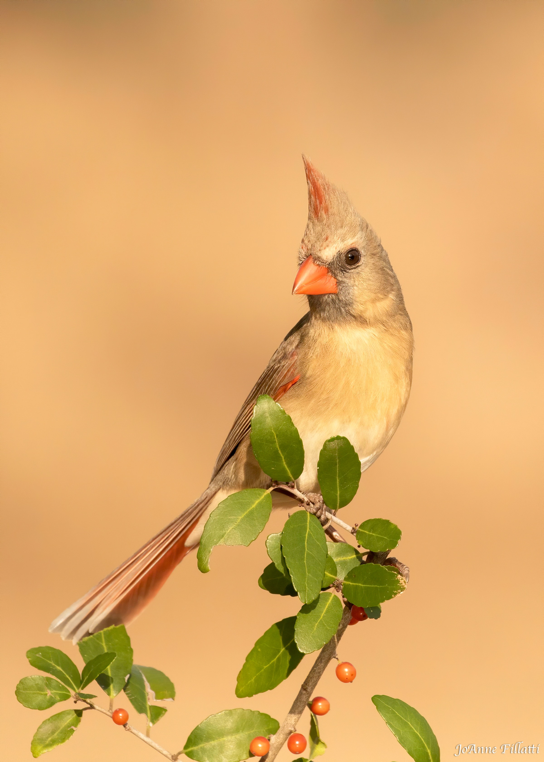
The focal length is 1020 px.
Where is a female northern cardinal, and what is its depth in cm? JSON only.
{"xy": [308, 386], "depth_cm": 38.8}
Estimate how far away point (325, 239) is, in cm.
37.8
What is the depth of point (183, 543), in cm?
40.4
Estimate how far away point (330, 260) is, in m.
0.379
